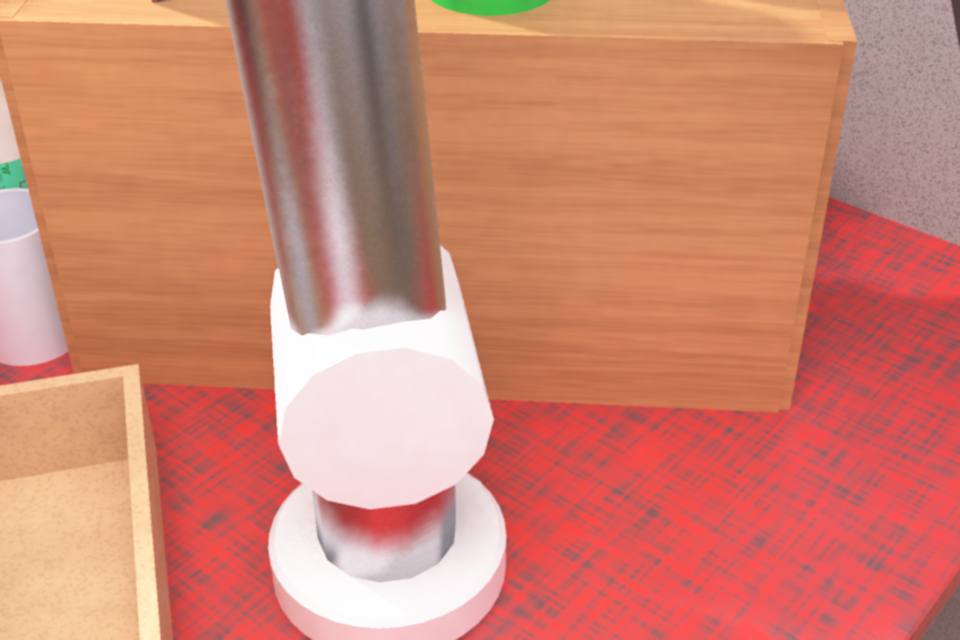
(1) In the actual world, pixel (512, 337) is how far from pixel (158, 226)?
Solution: 25.1 cm
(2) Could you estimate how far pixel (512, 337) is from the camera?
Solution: 91.6 cm
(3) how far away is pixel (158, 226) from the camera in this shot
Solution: 88.1 cm
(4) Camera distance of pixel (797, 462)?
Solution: 89.8 cm
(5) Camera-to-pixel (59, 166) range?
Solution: 85.8 cm
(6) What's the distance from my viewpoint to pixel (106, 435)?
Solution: 88.2 cm
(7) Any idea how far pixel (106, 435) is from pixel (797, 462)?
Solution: 46.6 cm
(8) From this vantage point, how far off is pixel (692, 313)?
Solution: 89.1 cm
